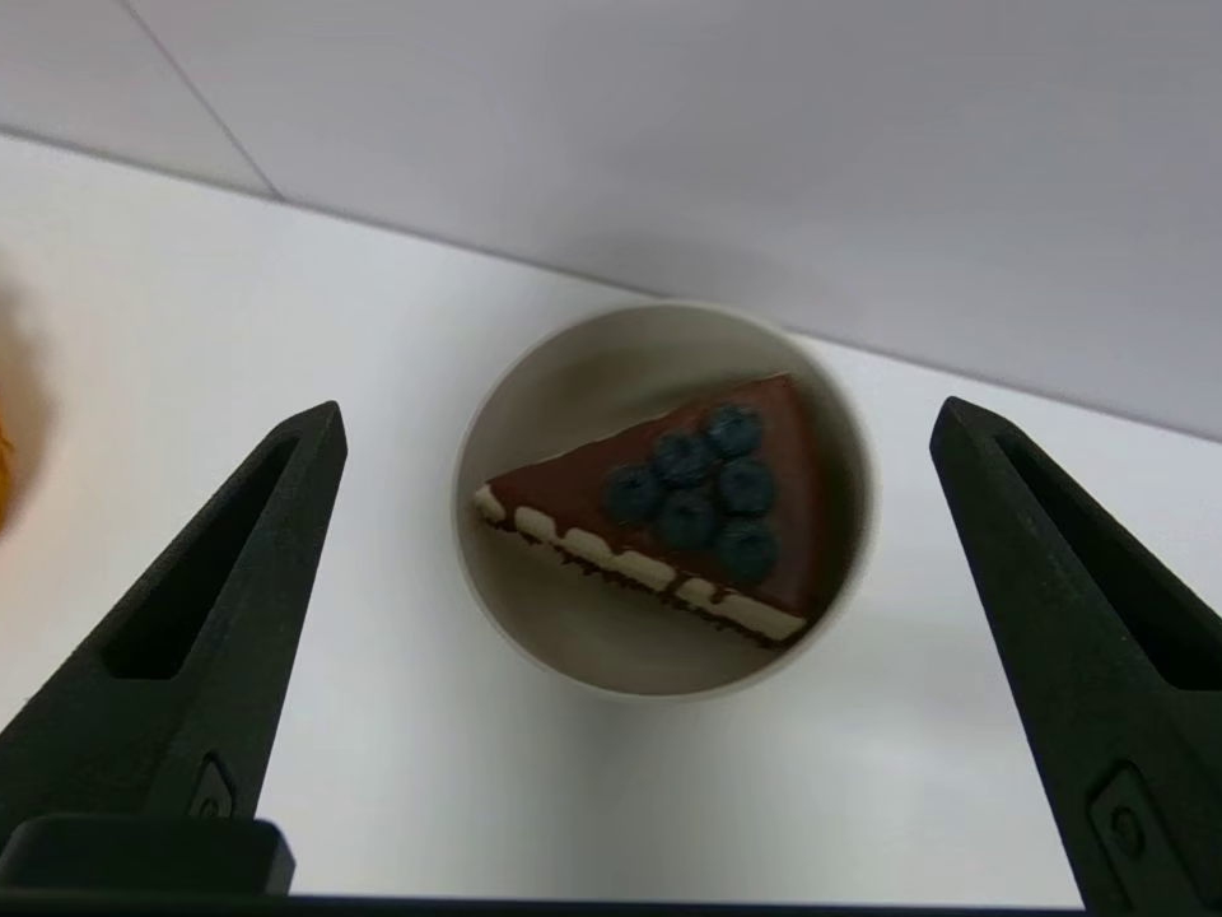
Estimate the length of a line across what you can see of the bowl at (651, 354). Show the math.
Real size ~ 13.1 cm
Opposite edges: (662, 302), (662, 697)
Size in pixels = 697 - 302 = 395 px
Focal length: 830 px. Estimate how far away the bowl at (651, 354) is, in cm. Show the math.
Depth = focal length * real size / size in pixels = 830 * 13.1 / 395 = 27.5 cm
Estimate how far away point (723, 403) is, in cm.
27.3
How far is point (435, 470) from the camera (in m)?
0.326
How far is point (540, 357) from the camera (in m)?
0.288
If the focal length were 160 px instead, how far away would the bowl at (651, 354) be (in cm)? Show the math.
Depth = focal length * real size / size in pixels = 160 * 13.1 / 395 = 5.3 cm
